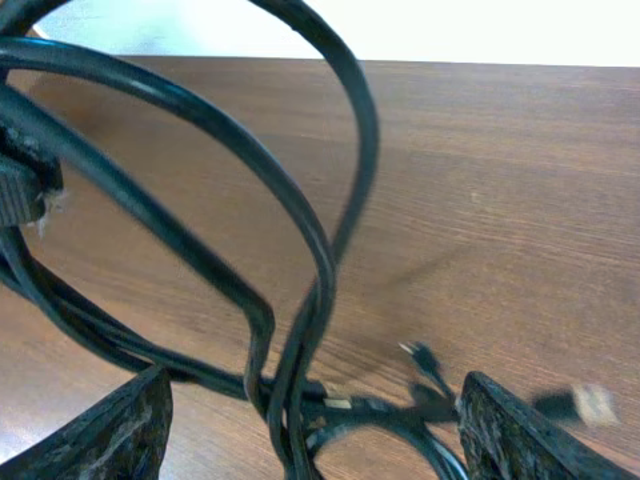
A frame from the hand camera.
(1) How far away from the viewer does pixel (463, 160) sit? I need it in cm.
Solution: 47.1 cm.
(2) How far away from the viewer does pixel (3, 335) sit? I need it in cm.
Solution: 55.8 cm.
(3) How far away from the viewer does pixel (423, 334) sit? I need it in cm.
Solution: 39.4 cm.
(4) How far away from the viewer does pixel (554, 19) sit? I need it in cm.
Solution: 45.7 cm.
(5) How far away from the viewer does pixel (48, 380) sit? I need it in cm.
Solution: 50.0 cm.
(6) How far away from the viewer does pixel (126, 82) sit? I need it in cm.
Solution: 8.6 cm.
(7) distance camera pixel (423, 154)
I need it in cm.
Solution: 49.3 cm.
(8) dist pixel (48, 380) to pixel (554, 19)? I need it in cm.
Solution: 69.3 cm.
